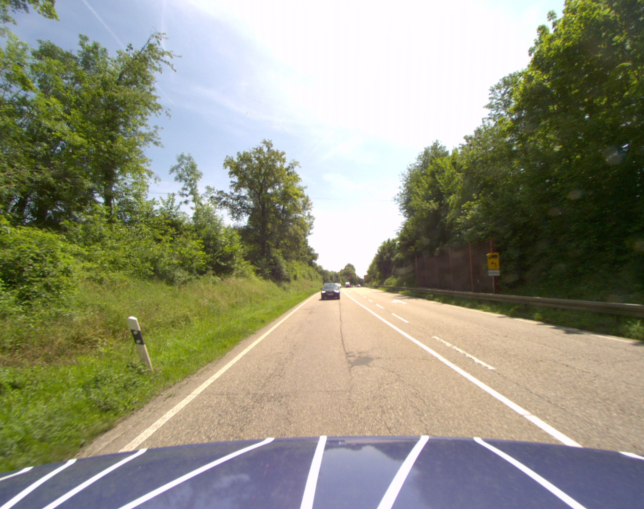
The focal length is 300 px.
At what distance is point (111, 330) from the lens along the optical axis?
25.6 feet

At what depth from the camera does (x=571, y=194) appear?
12.9 m

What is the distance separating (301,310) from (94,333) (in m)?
12.3

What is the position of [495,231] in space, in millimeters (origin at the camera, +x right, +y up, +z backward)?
(10687, 1323, -18707)

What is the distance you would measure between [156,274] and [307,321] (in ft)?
24.5

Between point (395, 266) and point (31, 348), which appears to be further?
point (395, 266)

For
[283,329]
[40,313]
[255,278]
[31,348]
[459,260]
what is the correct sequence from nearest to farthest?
[31,348] → [40,313] → [283,329] → [459,260] → [255,278]

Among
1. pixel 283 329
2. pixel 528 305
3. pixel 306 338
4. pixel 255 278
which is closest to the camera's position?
pixel 306 338

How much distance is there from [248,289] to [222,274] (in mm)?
2458

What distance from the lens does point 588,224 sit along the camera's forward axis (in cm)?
1263

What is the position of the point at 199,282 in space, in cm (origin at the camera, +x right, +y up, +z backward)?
(-686, -159, -1676)

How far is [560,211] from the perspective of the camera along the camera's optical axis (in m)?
14.8

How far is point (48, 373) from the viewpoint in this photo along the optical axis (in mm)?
5397

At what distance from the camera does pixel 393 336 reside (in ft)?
27.8

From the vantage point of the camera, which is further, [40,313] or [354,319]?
[354,319]

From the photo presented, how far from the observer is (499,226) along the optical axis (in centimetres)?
1961

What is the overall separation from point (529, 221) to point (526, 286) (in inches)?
137

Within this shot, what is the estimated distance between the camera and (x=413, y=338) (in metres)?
8.17

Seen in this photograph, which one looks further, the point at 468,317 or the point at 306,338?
the point at 468,317

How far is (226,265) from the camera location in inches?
835

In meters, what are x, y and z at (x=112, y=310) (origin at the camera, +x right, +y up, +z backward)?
(-5.90, -1.60, -8.38)

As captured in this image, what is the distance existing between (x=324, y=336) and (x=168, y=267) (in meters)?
10.7

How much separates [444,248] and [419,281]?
6.36 meters
